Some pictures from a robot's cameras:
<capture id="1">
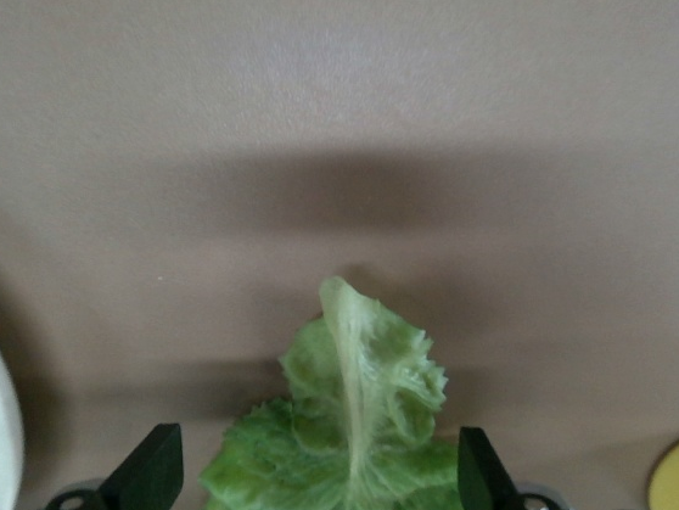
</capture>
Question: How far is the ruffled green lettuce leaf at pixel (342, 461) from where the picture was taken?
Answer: 188 mm

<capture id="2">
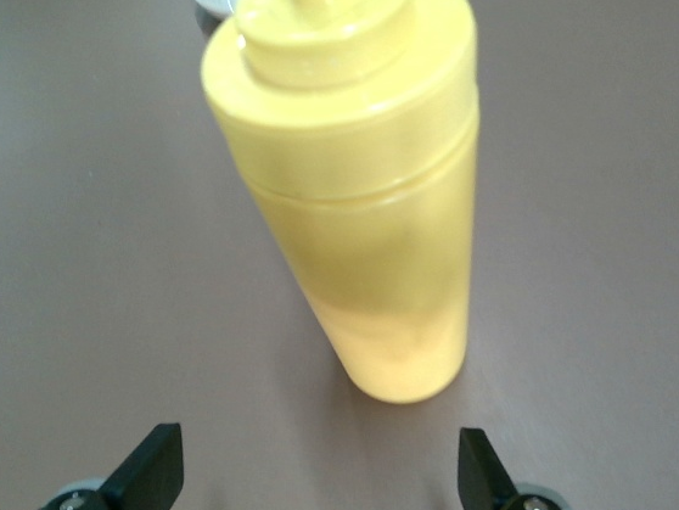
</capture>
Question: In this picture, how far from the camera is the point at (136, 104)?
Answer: 396 mm

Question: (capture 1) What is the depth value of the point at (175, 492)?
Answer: 146 mm

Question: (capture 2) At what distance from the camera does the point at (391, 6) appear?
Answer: 87 mm

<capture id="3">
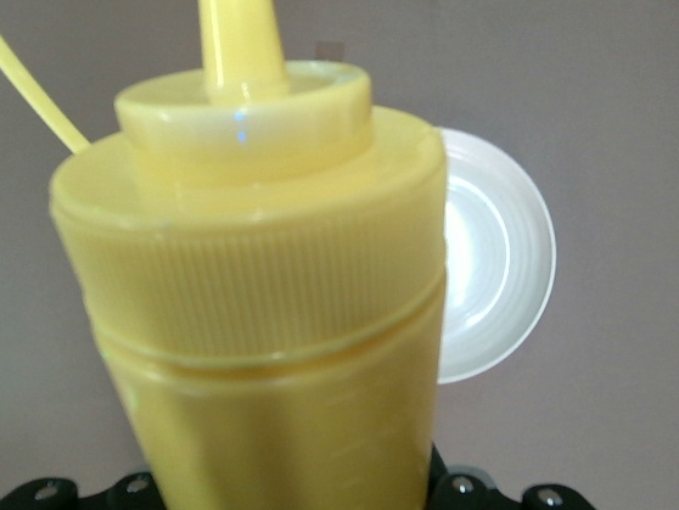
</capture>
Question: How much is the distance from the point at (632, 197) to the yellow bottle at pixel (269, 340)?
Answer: 393 mm

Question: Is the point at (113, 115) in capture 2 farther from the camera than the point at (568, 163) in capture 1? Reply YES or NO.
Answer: YES

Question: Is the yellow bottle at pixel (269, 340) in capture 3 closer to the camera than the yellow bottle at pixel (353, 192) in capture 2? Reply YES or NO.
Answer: YES

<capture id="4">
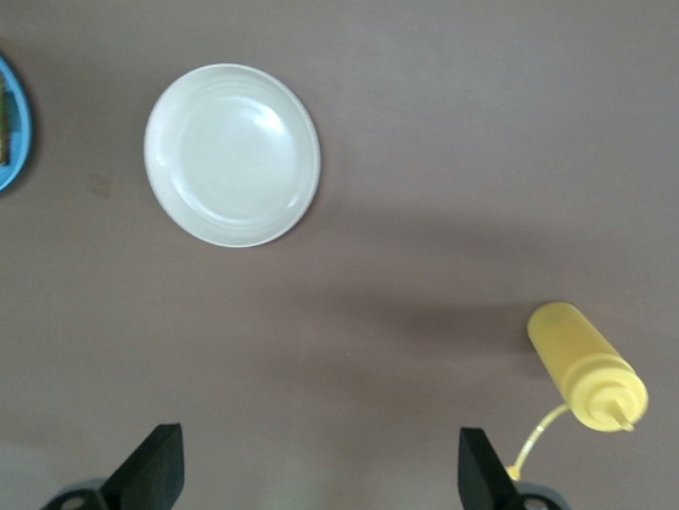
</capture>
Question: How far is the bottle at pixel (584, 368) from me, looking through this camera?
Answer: 395 mm

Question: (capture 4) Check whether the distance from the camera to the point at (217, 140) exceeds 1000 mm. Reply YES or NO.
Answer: NO

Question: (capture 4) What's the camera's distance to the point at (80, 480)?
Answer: 703 mm

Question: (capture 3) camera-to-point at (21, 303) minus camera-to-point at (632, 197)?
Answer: 89 mm

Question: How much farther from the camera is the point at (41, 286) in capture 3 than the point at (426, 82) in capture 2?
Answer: 360 mm

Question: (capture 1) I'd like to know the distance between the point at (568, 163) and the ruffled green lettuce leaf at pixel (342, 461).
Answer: 145 mm

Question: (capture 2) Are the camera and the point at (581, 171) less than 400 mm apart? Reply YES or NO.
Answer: YES

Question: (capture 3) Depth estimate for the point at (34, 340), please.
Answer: 450 mm

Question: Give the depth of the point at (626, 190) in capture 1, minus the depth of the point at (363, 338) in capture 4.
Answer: -410 mm

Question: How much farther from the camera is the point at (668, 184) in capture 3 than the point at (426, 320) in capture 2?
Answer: 201 mm

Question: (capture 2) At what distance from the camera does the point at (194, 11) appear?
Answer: 464 mm

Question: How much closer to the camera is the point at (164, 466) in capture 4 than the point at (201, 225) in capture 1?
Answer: 46 mm

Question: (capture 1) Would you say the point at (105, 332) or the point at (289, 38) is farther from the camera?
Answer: the point at (105, 332)

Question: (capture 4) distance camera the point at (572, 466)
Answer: 581 mm

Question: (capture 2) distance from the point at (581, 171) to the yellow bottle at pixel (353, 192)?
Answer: 218 mm

